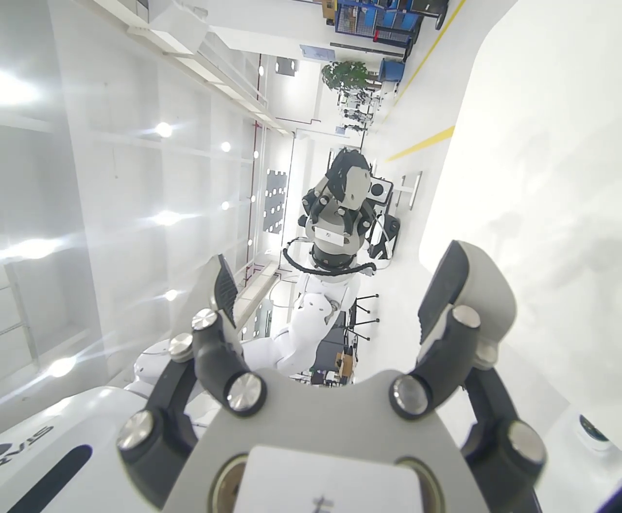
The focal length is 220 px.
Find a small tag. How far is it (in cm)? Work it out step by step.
Position in the image: (282, 480)
Opposite edges: (242, 479), (417, 479)
Apparent span = 417 - 242 = 175 px
True span ≈ 3.7 cm
Depth = focal length * true span / apparent span = 220 * 3.7 / 175 = 4.7 cm
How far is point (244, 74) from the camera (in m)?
6.35
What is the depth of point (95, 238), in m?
3.63
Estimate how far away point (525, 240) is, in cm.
31.4
